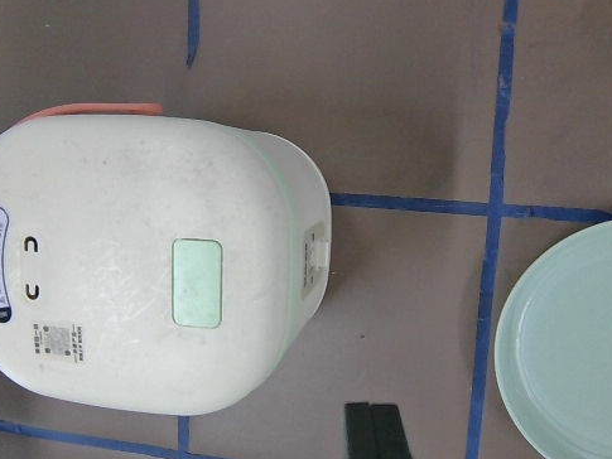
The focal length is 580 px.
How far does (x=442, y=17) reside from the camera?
42.4cm

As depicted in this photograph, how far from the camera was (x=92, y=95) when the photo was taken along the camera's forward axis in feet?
1.650

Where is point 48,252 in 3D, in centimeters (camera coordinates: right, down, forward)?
(-13.7, 1.2, 31.6)

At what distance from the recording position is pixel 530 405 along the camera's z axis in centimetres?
43.4

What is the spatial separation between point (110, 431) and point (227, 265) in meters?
0.332

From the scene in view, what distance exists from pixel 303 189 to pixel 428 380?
204 millimetres

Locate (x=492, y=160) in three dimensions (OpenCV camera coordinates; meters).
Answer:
(0.139, -0.051, 0.428)

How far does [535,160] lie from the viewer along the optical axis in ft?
1.381

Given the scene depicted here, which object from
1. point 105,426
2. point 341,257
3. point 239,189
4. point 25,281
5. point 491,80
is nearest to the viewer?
point 239,189

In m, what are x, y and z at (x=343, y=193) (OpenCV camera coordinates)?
(0.030, -0.028, 0.460)

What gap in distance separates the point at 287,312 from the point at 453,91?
22.0cm

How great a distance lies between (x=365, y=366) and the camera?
0.476 m

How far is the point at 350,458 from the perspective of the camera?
12.9 cm

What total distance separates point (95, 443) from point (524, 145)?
460mm

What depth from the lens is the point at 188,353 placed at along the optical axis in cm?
30.6

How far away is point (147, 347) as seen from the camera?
0.310m

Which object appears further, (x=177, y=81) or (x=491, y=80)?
(x=177, y=81)

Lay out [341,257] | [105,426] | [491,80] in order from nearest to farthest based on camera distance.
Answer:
[491,80], [341,257], [105,426]

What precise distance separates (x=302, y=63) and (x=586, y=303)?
279 millimetres

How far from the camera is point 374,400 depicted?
0.478 meters

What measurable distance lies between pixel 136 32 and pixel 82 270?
9.98 inches

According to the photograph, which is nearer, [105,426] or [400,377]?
[400,377]

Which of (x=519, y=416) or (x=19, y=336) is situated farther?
(x=519, y=416)
